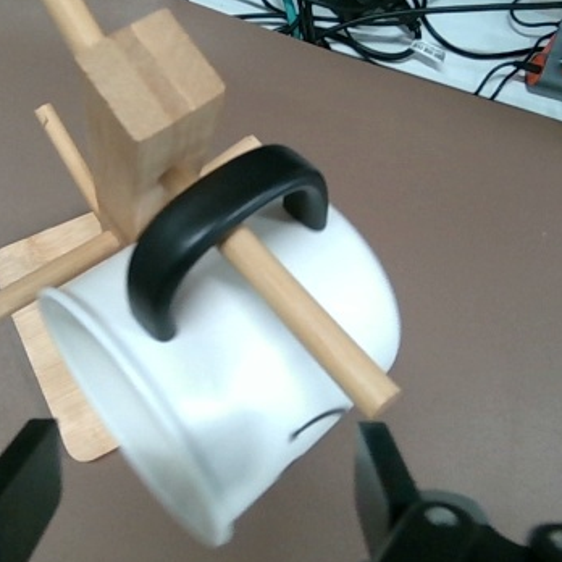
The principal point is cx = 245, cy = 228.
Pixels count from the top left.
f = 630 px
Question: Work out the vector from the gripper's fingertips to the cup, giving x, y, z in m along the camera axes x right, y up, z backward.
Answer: (0.001, 0.016, 0.005)

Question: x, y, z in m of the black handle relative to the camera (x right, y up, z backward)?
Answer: (0.005, 0.013, -0.152)

